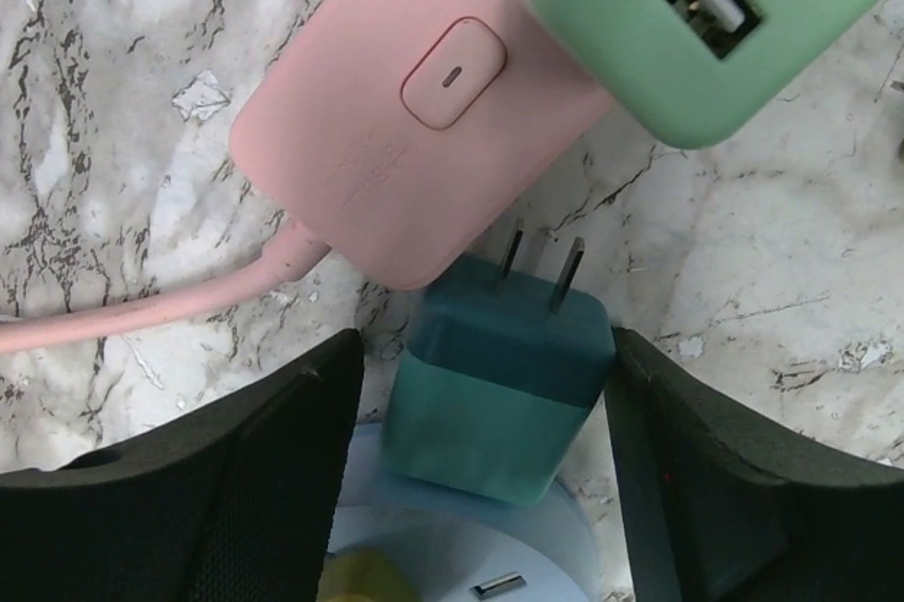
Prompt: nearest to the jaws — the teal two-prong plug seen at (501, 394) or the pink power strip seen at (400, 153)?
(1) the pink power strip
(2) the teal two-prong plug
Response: (2)

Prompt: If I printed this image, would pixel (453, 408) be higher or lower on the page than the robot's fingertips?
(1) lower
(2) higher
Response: (1)

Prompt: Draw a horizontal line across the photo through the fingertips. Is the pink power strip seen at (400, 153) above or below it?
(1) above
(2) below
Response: (1)

